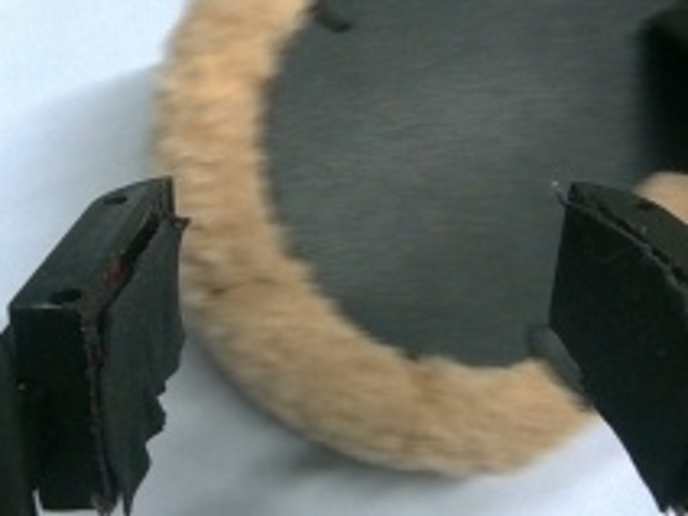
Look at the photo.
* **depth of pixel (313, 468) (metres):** 0.153
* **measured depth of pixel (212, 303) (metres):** 0.140
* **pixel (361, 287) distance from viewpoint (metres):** 0.152
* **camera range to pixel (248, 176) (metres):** 0.144
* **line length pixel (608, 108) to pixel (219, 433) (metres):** 0.122
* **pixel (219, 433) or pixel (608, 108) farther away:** pixel (608, 108)
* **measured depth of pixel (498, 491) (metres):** 0.163
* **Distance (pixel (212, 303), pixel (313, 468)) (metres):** 0.043
